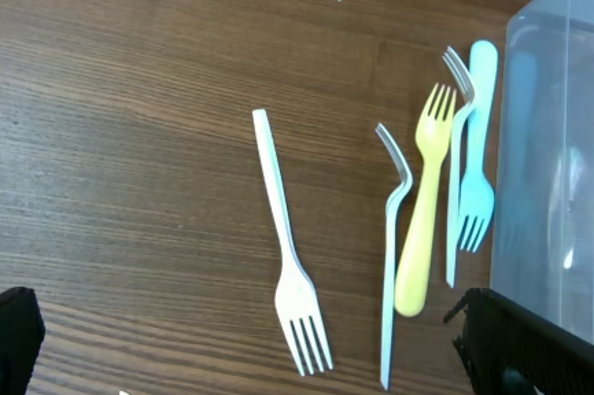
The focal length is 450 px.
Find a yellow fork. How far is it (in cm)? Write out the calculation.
Position in the image: (435, 122)
Edges: (405, 316), (440, 85)
Size in pixels = sqrt((440 - 405)^2 + (316 - 85)^2) = 234 px
Actual size ≈ 16.6 cm
Distance = focal length * actual size / size in pixels = 450 * 16.6 / 234 = 31.9 cm
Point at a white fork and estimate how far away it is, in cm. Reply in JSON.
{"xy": [298, 309], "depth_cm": 27.8}
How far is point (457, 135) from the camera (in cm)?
31.6
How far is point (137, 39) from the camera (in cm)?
30.7
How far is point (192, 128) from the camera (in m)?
0.298
